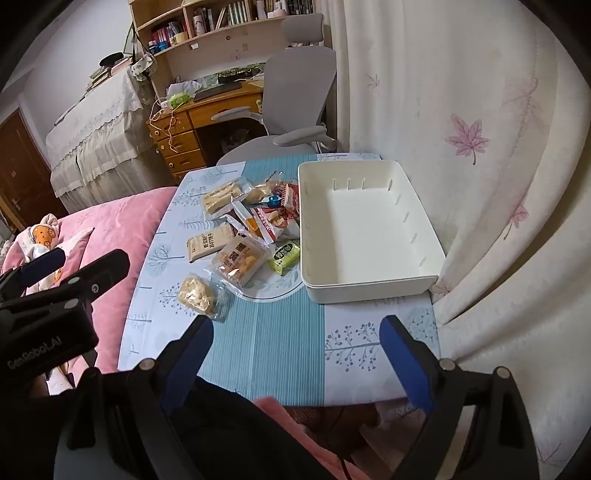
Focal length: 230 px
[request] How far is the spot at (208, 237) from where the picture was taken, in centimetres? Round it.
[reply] 49
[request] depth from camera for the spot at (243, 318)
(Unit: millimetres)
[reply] 392
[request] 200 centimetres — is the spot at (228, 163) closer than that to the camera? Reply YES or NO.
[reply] YES
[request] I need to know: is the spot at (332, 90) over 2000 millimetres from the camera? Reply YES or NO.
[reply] NO
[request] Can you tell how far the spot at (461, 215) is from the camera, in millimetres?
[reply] 304
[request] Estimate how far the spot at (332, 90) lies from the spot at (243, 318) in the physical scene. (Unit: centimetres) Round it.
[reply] 88
